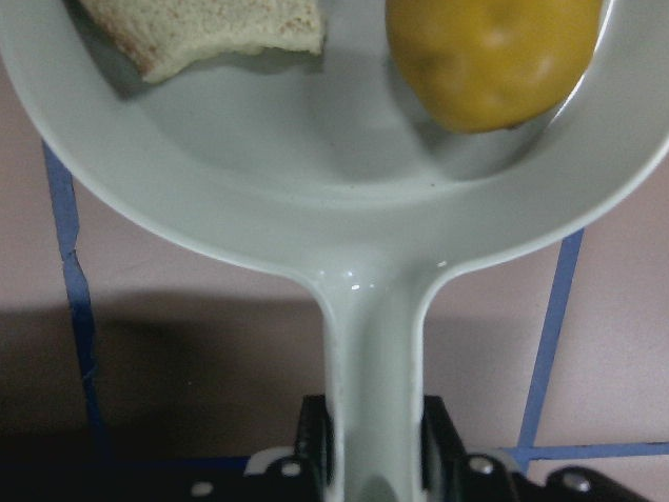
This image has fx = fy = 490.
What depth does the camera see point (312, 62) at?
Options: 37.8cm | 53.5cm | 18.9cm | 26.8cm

18.9cm

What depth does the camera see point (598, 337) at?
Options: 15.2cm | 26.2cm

26.2cm

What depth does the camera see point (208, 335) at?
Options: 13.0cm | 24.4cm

24.4cm

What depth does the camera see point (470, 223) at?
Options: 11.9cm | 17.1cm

17.1cm

